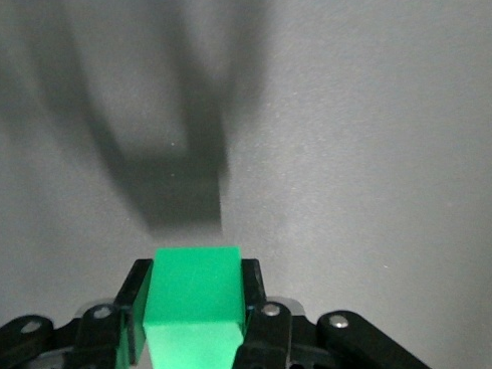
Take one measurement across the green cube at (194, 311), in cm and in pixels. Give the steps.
Real span: about 3.2 cm
Edge pixels: (144, 313), (243, 310)
Span in pixels = sqrt((243 - 144)^2 + (313 - 310)^2) = 99 px
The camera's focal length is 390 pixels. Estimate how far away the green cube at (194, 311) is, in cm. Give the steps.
Distance from the camera = focal length * real span / span in pixels = 390 * 3.2 / 99 = 12.6 cm
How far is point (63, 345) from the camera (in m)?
0.110
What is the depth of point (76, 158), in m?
0.168
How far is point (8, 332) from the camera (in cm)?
10.7
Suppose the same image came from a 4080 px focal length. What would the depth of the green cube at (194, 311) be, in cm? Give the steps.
Distance from the camera = focal length * real span / span in pixels = 4080 * 3.2 / 99 = 131.9 cm
